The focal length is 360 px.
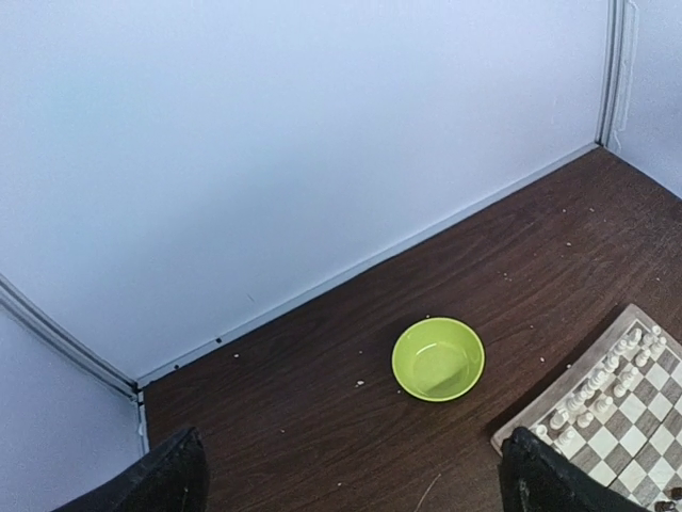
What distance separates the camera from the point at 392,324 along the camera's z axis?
52.7 centimetres

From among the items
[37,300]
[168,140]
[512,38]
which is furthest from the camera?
[512,38]

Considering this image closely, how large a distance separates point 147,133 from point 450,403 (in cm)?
49.9

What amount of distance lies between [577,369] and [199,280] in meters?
0.546

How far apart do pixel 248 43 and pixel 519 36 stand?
1.418 feet

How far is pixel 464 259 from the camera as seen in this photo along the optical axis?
0.572 metres

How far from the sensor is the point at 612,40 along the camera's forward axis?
524 mm

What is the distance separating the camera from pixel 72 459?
1.144 ft

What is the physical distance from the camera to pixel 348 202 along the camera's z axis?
0.545 m

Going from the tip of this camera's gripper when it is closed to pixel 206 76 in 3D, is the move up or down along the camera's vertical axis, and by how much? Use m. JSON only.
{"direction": "up", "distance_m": 0.270}

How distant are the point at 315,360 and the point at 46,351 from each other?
0.435 metres

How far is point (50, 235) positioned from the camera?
1.194 ft

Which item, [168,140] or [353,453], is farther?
[353,453]

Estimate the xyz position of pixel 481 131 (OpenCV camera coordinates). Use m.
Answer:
(0.225, -0.231, 0.563)

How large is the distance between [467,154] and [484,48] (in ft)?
0.612

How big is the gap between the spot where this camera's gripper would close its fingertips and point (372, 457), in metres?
0.362

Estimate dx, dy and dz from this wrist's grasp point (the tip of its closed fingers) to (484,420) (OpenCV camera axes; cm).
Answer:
(16.5, 13.9, 30.5)

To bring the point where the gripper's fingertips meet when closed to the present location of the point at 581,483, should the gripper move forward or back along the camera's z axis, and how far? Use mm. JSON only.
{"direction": "back", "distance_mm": 35}

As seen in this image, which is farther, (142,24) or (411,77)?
(411,77)

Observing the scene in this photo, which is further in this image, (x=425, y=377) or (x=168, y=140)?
(x=425, y=377)

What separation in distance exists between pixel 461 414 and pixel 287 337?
290 millimetres

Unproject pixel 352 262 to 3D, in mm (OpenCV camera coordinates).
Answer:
(3, -6, 626)

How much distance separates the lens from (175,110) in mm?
358

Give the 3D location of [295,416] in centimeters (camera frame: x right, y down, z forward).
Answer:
(-7.6, 20.8, 46.5)

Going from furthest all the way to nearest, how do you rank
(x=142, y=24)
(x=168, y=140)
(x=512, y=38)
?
(x=512, y=38) > (x=168, y=140) > (x=142, y=24)

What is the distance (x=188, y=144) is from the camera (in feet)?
1.281

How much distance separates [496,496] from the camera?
0.333 metres
